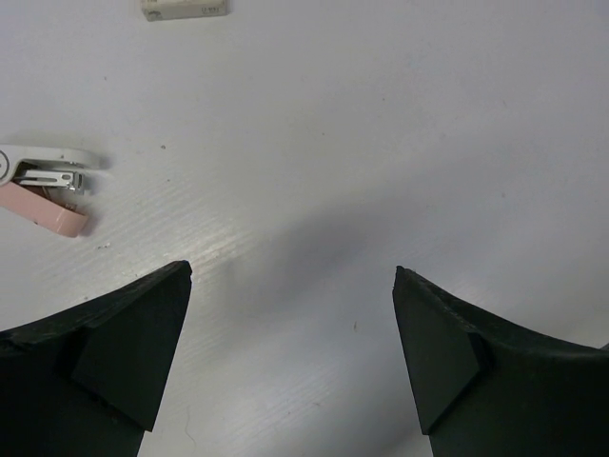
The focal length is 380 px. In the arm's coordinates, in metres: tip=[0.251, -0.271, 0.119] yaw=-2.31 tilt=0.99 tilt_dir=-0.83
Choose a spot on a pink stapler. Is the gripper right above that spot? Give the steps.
Pink stapler: at (30, 170)
Going straight down, the gripper lands at: (275, 272)
Error right in the image ≈ -0.149 m
Error up in the image ≈ 0.059 m
Image right, in the arm's axes = (cos(yaw), sin(yaw)) = (cos(-2.31), sin(-2.31)) = (-0.674, -0.739)
Image up, in the arm's axes = (-sin(yaw), cos(yaw)) = (0.739, -0.674)
Move = error right * image right + error up * image up = -0.149 * (-0.674, -0.739) + 0.059 * (0.739, -0.674) = (0.144, 0.070) m
New position = tip + move = (0.251, -0.271) + (0.144, 0.070) = (0.395, -0.201) m
Length of the move = sqrt(0.144^2 + 0.070^2) = 0.160 m
Lined up (within 0.02 m)? 0.160 >= 0.02, so no
